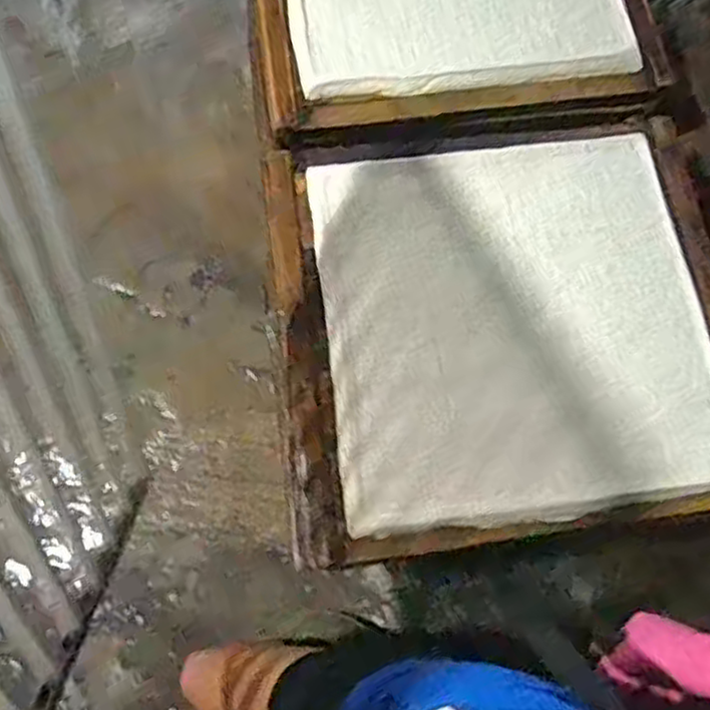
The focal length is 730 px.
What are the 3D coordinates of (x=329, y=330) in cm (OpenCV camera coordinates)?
(-3.2, -3.1, 88.6)

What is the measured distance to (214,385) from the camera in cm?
143.7

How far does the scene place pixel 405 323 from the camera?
2.901 feet

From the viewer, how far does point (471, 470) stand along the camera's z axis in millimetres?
856

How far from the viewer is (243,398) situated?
1.43m

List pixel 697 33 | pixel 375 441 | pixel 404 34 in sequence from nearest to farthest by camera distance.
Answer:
pixel 375 441 → pixel 404 34 → pixel 697 33

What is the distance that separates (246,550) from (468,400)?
657 millimetres

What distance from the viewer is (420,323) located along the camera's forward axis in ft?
2.90

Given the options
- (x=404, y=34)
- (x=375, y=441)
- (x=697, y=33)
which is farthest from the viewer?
(x=697, y=33)

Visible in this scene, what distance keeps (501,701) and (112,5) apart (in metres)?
1.64

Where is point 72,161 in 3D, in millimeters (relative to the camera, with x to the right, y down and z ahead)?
(-590, -404, 1479)

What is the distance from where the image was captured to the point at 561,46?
3.261 feet

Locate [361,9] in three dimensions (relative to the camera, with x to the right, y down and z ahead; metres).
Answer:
(0.009, -0.485, 0.992)

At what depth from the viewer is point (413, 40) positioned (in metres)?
0.98

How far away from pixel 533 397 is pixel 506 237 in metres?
0.21

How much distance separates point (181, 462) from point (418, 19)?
87.3 cm

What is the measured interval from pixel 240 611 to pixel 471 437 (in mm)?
689

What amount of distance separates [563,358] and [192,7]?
136.5 cm

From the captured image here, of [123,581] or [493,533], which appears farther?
[123,581]

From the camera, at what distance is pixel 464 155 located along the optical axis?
96.6 centimetres

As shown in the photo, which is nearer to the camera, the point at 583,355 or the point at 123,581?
the point at 583,355

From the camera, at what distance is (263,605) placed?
4.392ft
